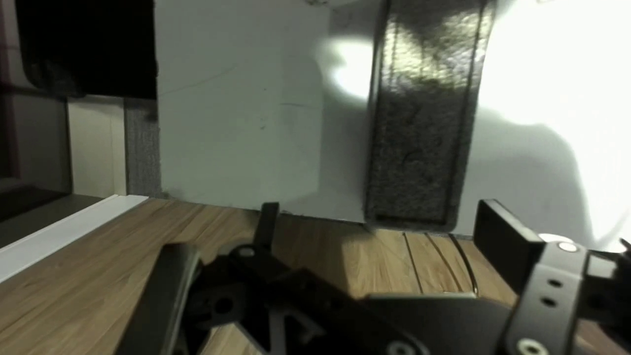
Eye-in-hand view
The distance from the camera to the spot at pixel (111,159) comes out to 53.1 inches.
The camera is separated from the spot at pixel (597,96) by 7.7 inches.
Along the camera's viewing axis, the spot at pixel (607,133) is 7.9 inches out.
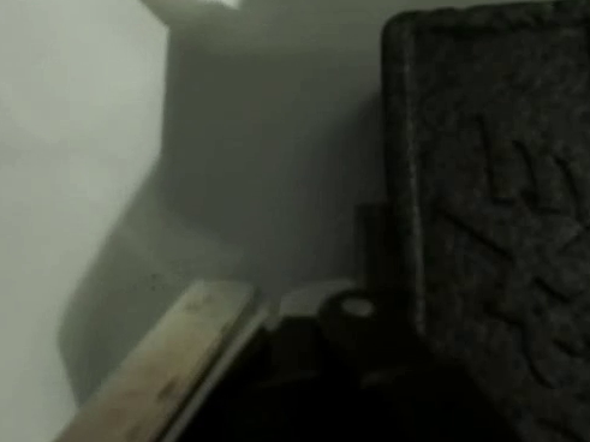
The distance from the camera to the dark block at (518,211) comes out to 6.3 inches.
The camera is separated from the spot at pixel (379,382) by 4.0 inches.
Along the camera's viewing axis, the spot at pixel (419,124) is 6.5 inches out.
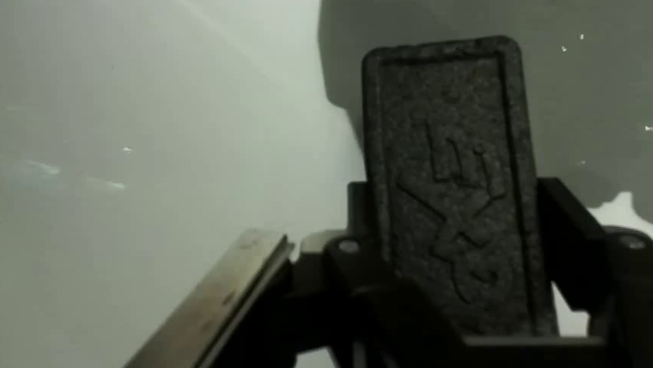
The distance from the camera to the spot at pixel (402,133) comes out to 6.4 inches.
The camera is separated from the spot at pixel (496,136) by 6.4 inches.
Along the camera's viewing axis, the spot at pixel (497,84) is 6.5 inches out.
